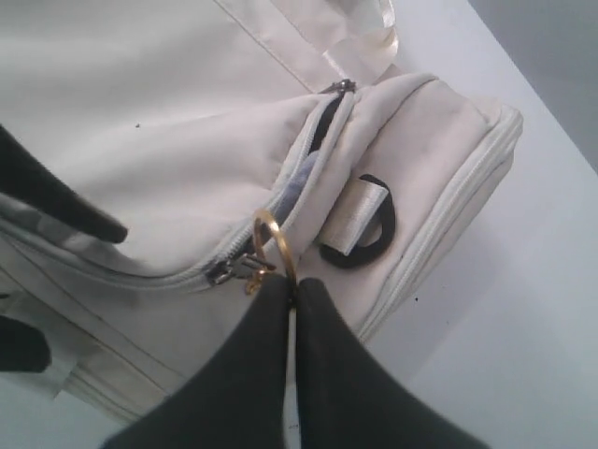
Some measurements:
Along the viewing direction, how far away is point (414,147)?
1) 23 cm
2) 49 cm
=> 1
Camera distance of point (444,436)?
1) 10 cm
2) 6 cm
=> 2
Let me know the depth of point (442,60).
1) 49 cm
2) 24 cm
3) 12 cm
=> 1
